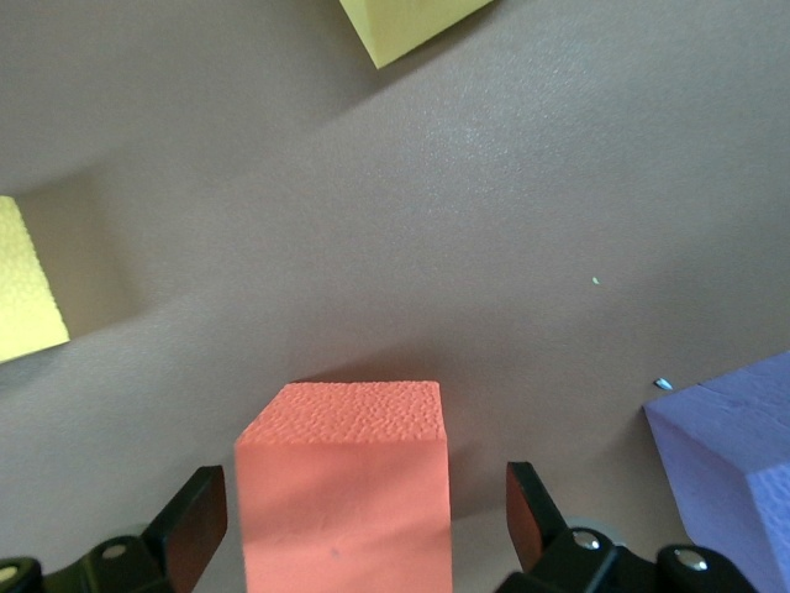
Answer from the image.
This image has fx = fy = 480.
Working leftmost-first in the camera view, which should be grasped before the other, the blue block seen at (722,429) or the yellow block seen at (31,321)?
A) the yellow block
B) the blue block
A
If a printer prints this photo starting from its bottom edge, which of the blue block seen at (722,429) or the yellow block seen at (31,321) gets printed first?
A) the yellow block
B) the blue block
B
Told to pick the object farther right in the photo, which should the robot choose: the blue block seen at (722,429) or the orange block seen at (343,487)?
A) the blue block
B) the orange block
A
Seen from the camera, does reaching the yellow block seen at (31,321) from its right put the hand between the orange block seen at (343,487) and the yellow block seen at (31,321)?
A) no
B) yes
B
